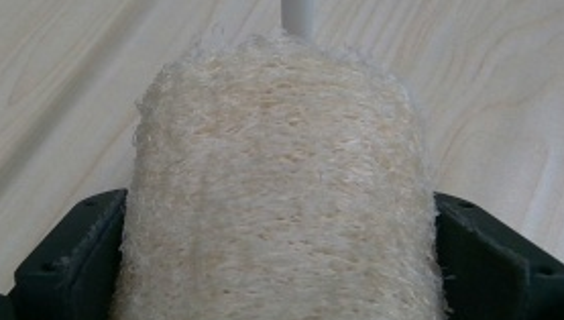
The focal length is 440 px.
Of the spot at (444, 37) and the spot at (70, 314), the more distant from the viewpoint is the spot at (444, 37).
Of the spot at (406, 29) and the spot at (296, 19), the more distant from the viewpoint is the spot at (406, 29).
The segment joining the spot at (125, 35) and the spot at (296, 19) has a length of 11cm.
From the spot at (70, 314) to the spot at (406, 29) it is 17cm.
